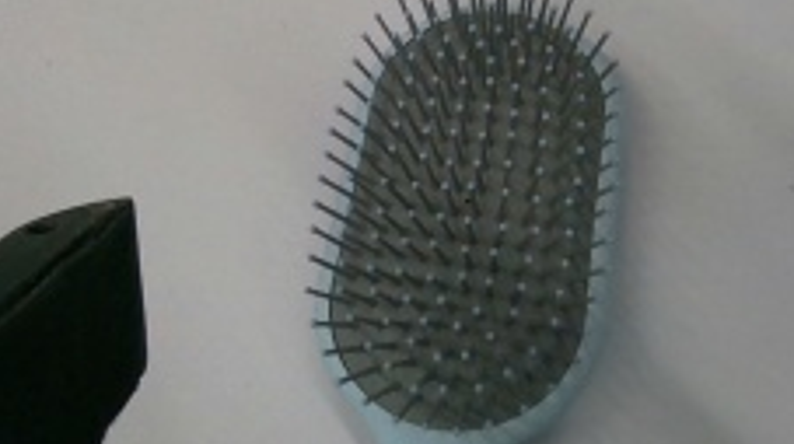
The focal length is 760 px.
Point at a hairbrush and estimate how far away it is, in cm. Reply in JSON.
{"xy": [466, 225], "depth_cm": 18.4}
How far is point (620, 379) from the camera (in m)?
0.186
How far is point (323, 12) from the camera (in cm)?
23.6
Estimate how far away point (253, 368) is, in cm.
20.1
